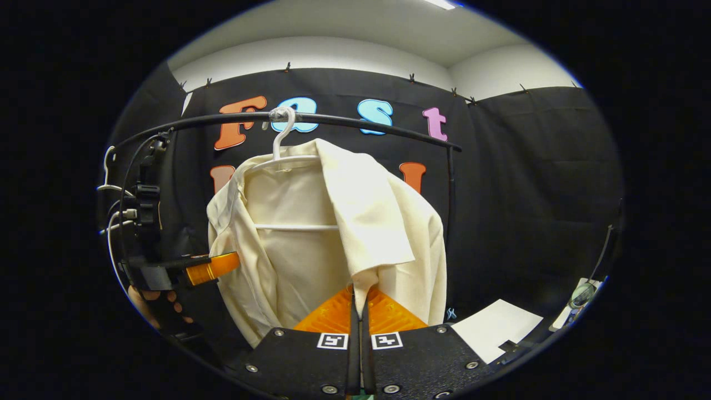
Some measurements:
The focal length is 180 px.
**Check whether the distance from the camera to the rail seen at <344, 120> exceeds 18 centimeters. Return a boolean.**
True

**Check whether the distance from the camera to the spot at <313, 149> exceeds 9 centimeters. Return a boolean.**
True

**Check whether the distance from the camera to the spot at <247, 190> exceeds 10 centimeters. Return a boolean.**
True

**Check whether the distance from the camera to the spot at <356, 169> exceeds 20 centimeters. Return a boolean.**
False

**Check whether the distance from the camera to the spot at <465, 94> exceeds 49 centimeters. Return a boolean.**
True

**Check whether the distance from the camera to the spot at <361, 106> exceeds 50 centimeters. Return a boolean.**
True

